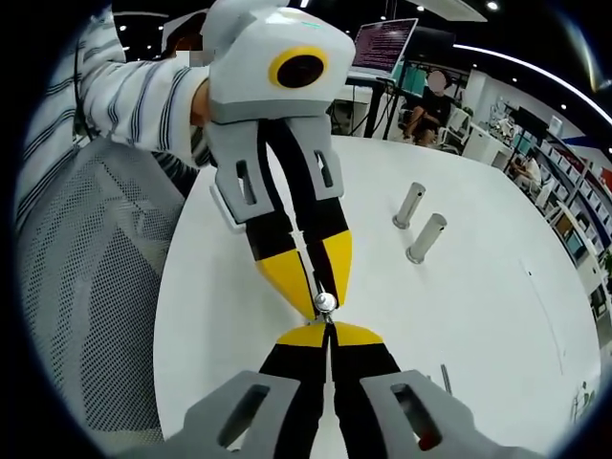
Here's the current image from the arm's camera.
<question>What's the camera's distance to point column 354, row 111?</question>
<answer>186.7 cm.</answer>
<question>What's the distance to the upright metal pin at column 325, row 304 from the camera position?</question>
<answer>11.4 cm.</answer>
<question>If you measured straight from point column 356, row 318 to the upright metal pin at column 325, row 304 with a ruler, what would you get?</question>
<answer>7.5 cm.</answer>
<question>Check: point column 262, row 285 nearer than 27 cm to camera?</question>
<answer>Yep.</answer>
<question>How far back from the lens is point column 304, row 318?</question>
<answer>16.8 cm.</answer>
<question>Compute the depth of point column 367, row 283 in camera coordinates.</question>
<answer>20.0 cm.</answer>
